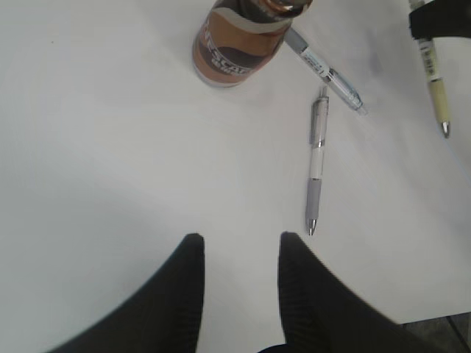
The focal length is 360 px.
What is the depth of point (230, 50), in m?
0.257
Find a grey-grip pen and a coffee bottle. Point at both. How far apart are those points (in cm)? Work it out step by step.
Grey-grip pen: pixel (321, 104), depth ≈ 37.3 cm
Coffee bottle: pixel (241, 34), depth ≈ 24.1 cm
Difference in the image plane ≈ 8.8 cm
Depth difference = 37.3 - 24.1 = 13.2 cm
Straight-line distance = √(difference in the image plane² + depth difference²) = √(8.8² + 13.2²) = 15.9 cm
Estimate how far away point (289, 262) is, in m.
0.099
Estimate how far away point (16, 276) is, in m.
0.275
